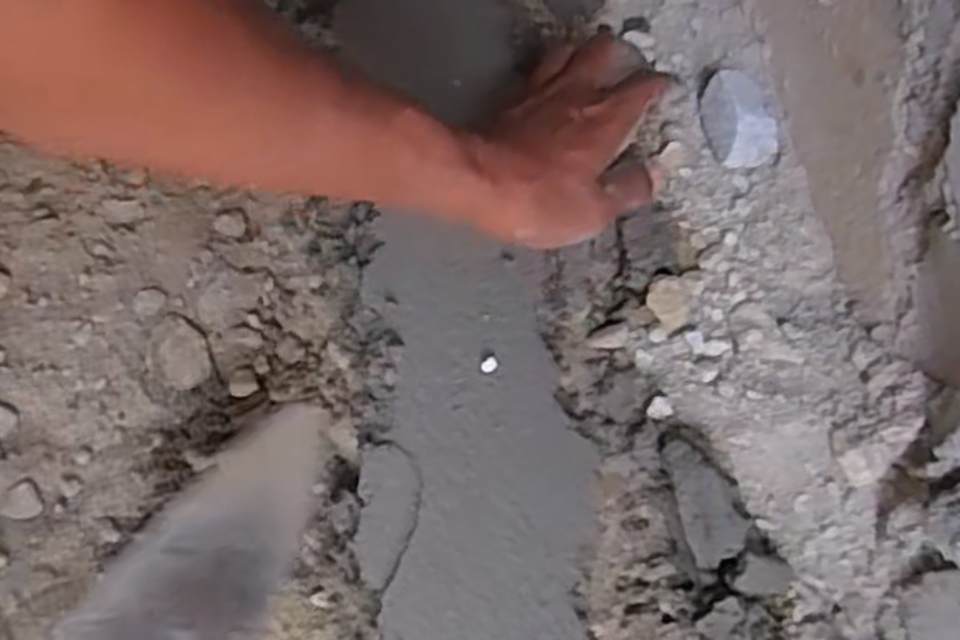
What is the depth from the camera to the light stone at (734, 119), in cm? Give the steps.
Edge pixels: (737, 69), (737, 171)
Physical span across the view: about 5.6 cm
Apparent span = 171 - 69 = 102 px
Focal length: about 980 px
Depth = focal length * physical span / apparent span = 980 * 5.6 / 102 = 53.8 cm
